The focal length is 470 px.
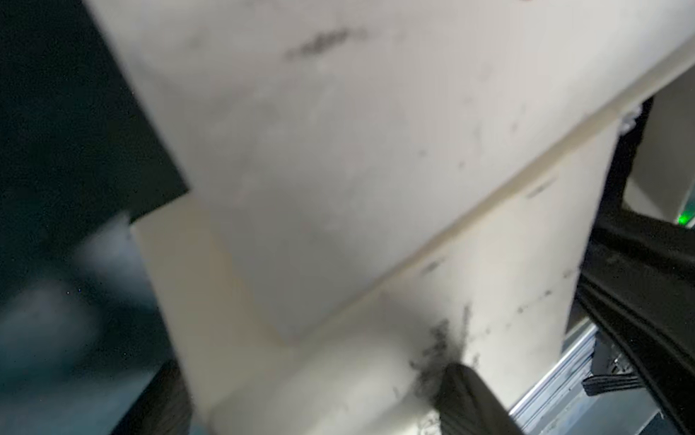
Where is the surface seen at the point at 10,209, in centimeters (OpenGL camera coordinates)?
(-5.1, 0.1, -7.0)

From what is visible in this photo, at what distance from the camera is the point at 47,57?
0.198ft

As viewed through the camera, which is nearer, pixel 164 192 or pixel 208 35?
pixel 208 35

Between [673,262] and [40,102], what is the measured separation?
0.476 feet

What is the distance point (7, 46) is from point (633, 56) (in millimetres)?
89

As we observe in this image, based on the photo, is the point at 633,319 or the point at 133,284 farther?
the point at 633,319

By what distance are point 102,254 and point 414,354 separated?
56 millimetres

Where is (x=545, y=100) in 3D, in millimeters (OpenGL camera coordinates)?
(27, 15, -64)

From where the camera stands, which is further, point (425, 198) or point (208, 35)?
point (425, 198)

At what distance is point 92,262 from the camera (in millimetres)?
83

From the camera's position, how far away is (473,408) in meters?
0.087

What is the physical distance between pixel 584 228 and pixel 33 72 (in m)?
0.097

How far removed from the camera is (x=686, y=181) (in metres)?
0.144

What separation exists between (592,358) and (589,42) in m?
0.314

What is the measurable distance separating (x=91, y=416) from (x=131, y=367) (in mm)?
13

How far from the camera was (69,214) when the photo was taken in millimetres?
76

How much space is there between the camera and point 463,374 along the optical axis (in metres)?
0.096

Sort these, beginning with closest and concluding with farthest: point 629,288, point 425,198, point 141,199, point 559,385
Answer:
point 425,198
point 141,199
point 629,288
point 559,385

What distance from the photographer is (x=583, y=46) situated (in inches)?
2.46

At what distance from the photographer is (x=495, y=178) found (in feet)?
0.224

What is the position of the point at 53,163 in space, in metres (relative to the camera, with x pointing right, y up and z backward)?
(-0.045, 0.008, -0.069)

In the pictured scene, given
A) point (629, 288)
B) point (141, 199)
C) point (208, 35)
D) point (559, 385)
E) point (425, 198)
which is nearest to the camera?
point (208, 35)

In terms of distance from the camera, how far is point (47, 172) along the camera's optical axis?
0.070 meters
